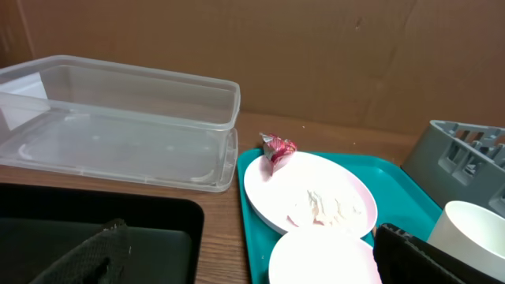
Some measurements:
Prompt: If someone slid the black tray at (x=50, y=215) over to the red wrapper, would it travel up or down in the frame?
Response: up

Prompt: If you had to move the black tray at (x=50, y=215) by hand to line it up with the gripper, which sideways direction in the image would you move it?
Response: right

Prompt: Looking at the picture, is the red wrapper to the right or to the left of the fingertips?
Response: right

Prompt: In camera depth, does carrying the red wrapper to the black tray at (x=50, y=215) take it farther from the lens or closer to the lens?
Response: closer

